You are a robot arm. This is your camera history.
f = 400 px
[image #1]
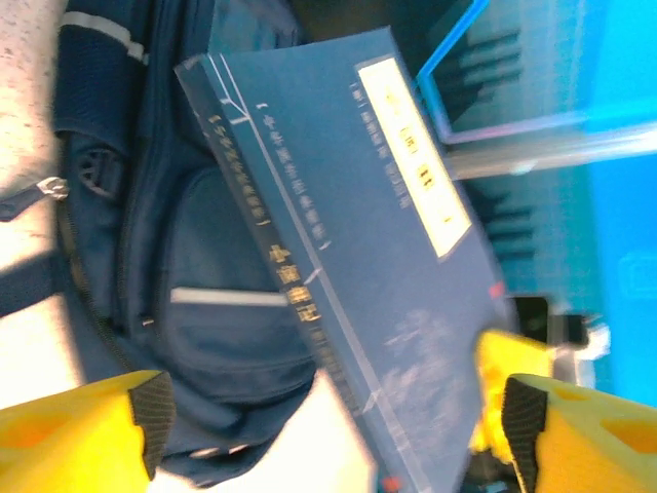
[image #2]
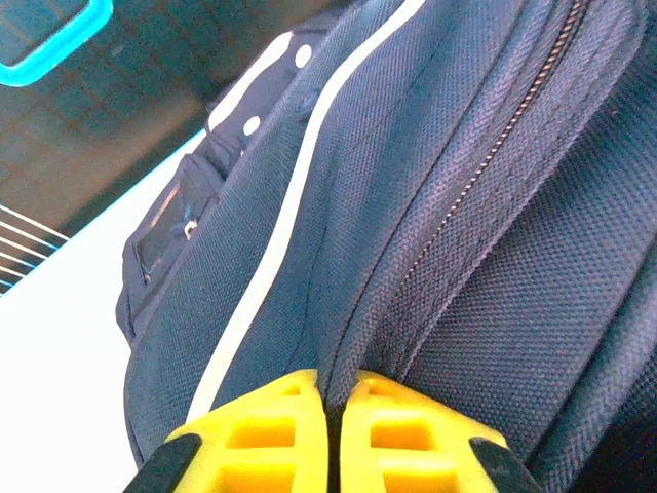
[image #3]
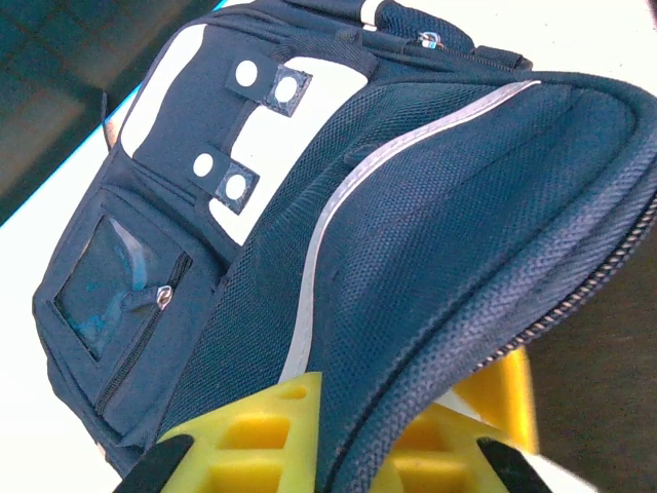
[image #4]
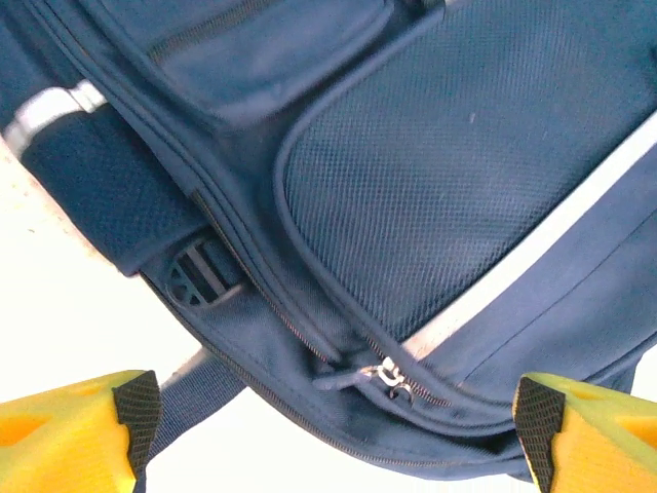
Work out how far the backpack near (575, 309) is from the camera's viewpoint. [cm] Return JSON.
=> {"estimate_cm": 17}
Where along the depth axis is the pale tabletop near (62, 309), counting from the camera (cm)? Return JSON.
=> {"estimate_cm": 19}
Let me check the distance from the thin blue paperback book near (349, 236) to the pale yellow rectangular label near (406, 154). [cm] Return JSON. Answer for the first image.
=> {"estimate_cm": 6}
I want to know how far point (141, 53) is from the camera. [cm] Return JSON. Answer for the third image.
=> {"estimate_cm": 43}
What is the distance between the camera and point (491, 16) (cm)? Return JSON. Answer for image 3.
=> {"estimate_cm": 33}
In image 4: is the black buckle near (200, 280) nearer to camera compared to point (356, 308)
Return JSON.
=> {"estimate": false}
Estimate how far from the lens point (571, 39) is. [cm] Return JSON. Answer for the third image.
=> {"estimate_cm": 30}
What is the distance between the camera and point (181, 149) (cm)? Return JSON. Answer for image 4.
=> {"estimate_cm": 17}
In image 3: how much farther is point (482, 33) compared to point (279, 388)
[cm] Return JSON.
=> {"estimate_cm": 25}
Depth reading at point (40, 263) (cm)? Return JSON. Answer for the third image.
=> {"estimate_cm": 40}
